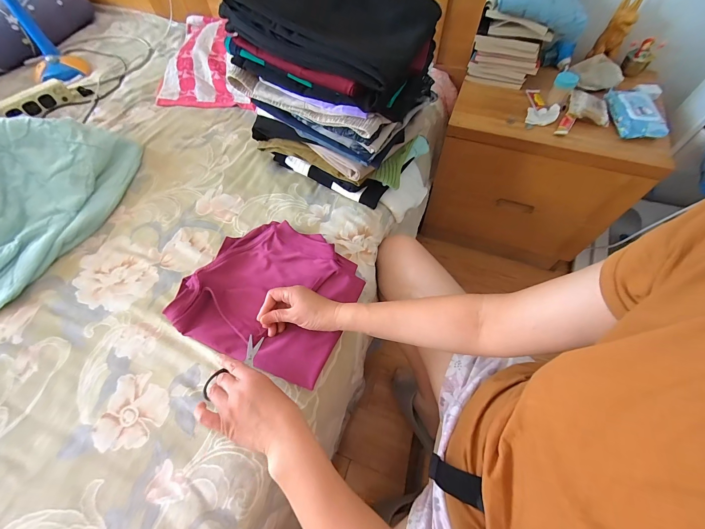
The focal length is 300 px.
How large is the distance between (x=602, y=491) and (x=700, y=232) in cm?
19.5

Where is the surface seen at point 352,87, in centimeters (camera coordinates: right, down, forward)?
(0.0, -26.8, 46.1)

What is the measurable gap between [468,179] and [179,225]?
0.753m

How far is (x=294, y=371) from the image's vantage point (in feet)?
1.594

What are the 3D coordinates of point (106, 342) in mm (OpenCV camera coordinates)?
(-420, 132, 520)

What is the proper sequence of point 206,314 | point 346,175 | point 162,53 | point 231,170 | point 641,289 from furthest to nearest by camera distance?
point 162,53
point 231,170
point 346,175
point 206,314
point 641,289

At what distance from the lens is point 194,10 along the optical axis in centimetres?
100.4

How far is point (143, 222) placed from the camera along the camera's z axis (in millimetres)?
651

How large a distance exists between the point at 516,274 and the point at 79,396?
1177 mm

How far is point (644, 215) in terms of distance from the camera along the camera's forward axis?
3.452 feet

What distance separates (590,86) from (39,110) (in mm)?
1497

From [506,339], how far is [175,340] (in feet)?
1.679

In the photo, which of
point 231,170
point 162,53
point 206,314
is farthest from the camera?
point 162,53

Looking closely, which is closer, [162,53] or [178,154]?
[178,154]

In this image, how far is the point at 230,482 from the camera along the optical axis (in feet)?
1.356

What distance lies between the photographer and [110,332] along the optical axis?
528mm

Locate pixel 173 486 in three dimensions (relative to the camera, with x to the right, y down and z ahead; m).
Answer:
(-0.244, 0.302, 0.415)

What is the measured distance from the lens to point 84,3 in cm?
106.3

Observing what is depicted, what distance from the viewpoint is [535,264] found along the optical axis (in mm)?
1069

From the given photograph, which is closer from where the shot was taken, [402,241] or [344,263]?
[344,263]

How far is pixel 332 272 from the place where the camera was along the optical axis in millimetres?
568

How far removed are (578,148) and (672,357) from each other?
645mm

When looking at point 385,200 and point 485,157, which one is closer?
point 385,200
